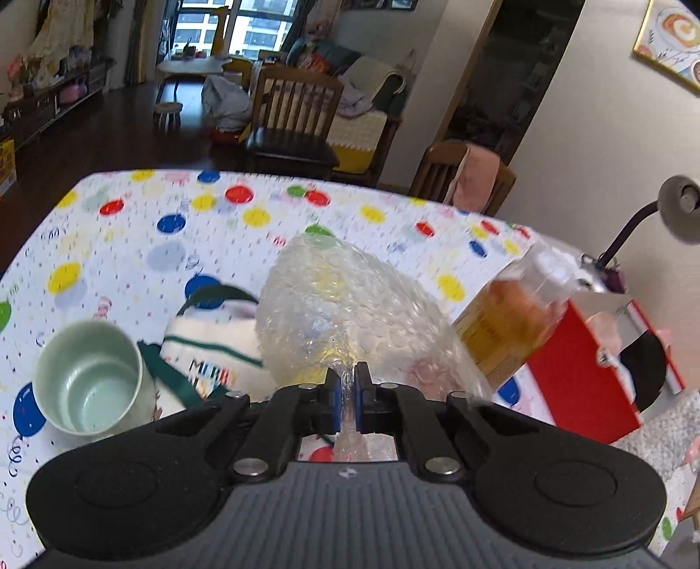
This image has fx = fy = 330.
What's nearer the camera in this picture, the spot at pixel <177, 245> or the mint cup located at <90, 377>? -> the mint cup located at <90, 377>
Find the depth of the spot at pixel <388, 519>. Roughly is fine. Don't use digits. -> four centimetres
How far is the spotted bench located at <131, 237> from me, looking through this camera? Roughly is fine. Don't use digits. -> thirty-three centimetres
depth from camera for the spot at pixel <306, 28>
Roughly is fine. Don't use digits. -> three hundred twenty-one centimetres
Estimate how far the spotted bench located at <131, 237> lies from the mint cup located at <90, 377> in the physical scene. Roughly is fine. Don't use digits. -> twenty centimetres
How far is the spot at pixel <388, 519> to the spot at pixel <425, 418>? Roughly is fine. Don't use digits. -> four centimetres
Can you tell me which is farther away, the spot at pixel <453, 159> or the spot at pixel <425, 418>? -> the spot at pixel <453, 159>
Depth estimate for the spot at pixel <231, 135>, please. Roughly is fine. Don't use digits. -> two hundred two centimetres
